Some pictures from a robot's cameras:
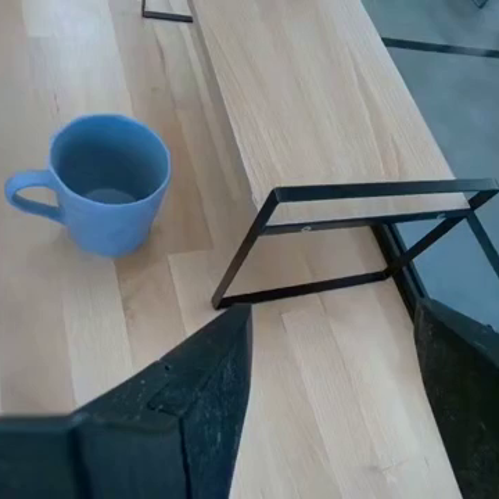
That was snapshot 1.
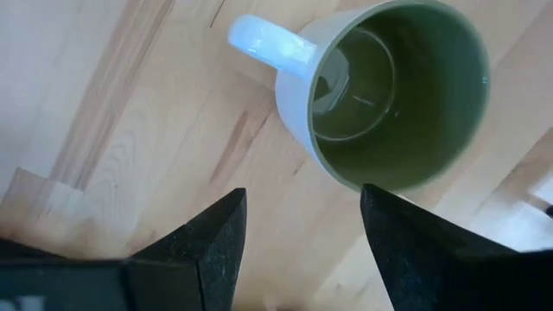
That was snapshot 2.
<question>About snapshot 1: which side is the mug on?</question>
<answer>left</answer>
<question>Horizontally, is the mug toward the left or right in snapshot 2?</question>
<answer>right</answer>
